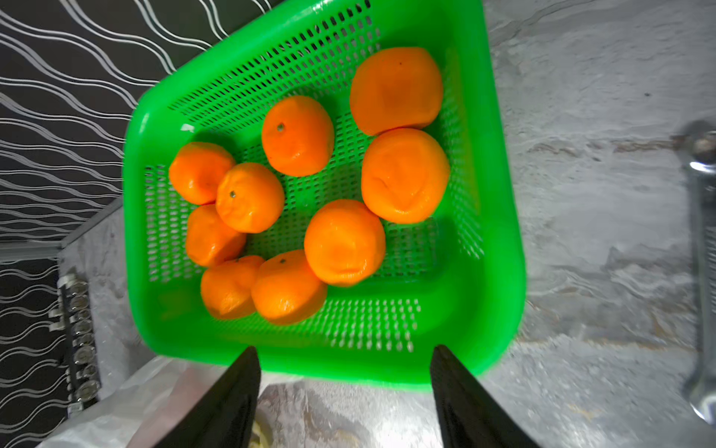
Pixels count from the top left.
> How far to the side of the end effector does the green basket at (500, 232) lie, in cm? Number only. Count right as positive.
+8.4
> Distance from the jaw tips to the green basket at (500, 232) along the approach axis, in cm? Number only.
5.9
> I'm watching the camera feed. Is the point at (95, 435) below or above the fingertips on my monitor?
below
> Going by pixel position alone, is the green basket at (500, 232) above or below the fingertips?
above
